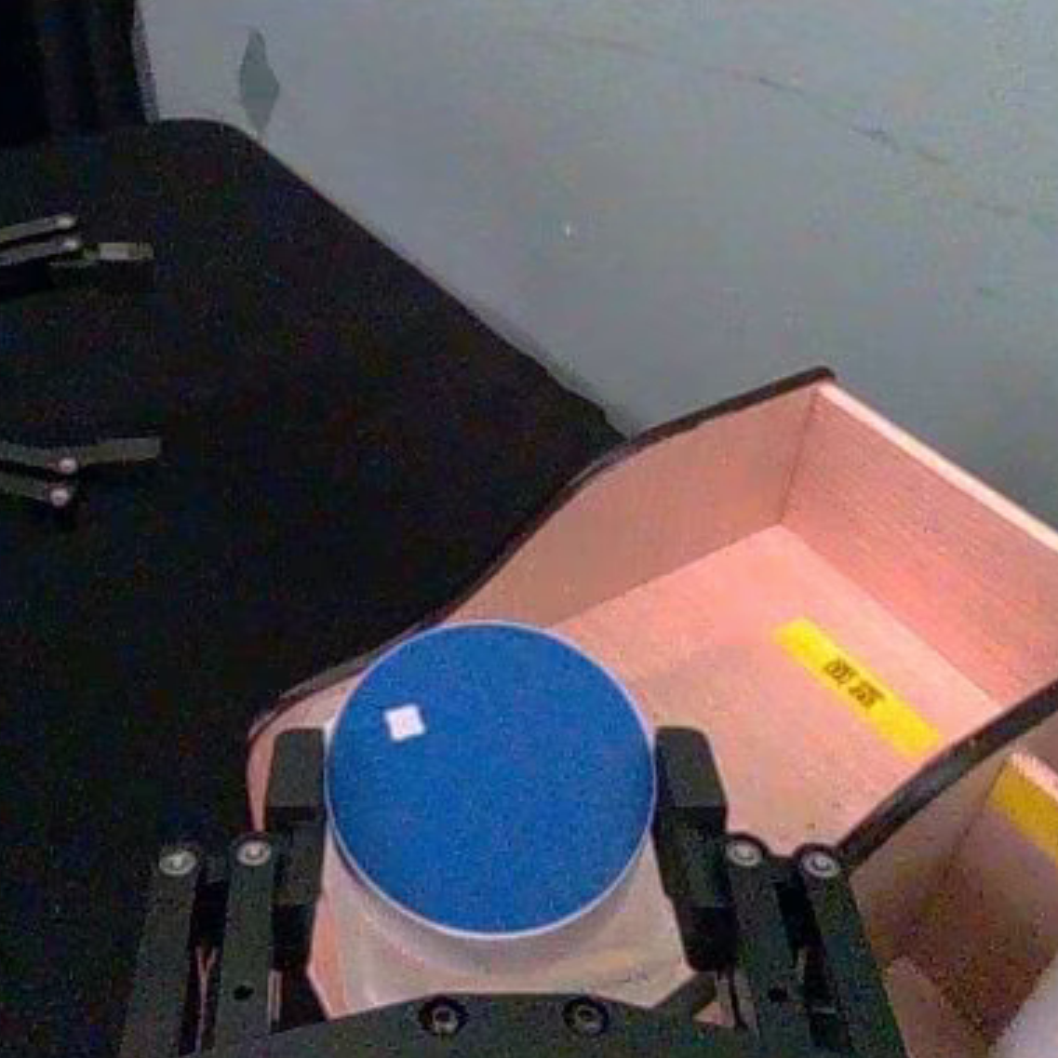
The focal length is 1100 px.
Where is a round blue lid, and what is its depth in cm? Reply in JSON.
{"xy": [487, 783], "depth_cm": 15.1}
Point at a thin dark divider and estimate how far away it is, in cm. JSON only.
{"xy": [1014, 718], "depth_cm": 22.9}
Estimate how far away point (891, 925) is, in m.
0.255
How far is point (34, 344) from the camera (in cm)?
58.1
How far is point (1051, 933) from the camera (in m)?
0.233
